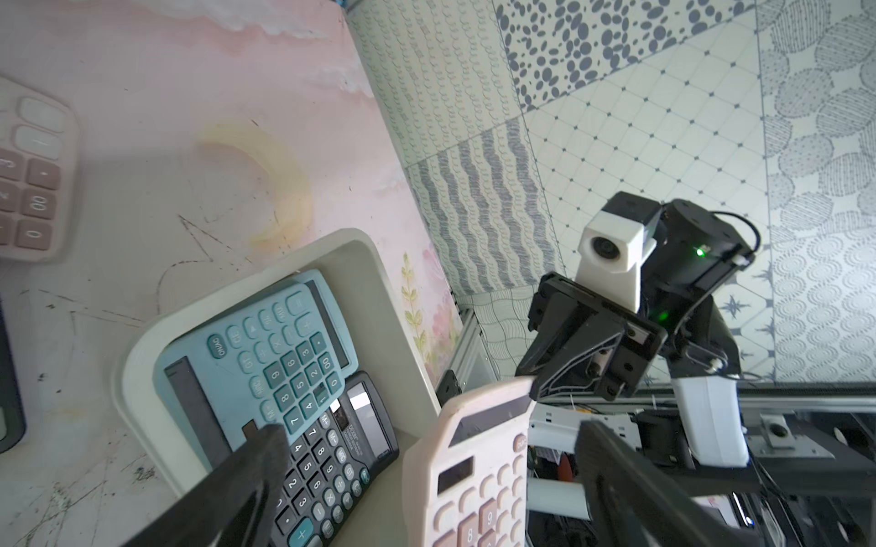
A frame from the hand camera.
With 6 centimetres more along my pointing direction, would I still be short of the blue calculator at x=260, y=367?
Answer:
yep
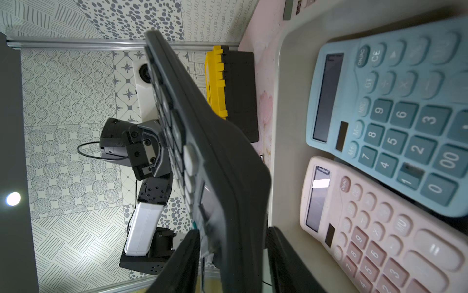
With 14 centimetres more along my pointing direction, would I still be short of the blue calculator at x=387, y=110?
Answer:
nope
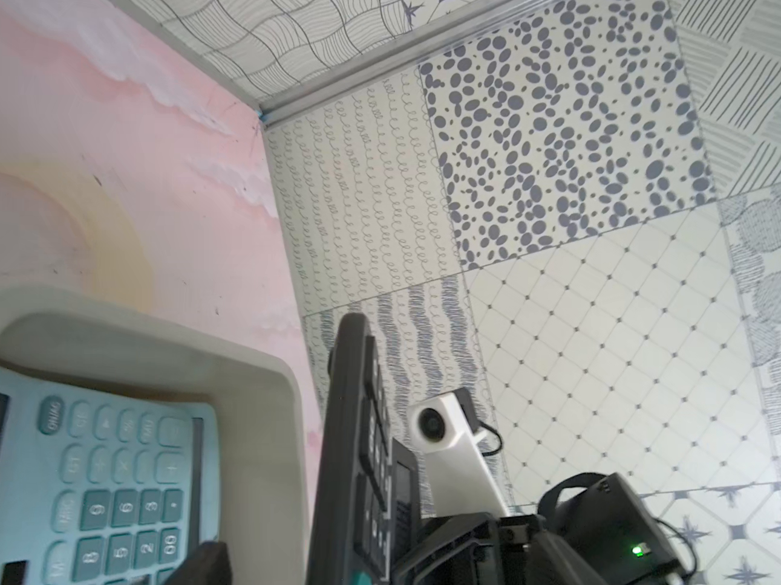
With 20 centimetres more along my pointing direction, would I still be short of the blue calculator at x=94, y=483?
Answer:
nope
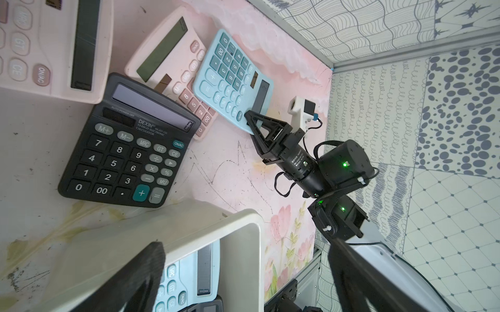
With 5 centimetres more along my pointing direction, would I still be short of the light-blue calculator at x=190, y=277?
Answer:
yep
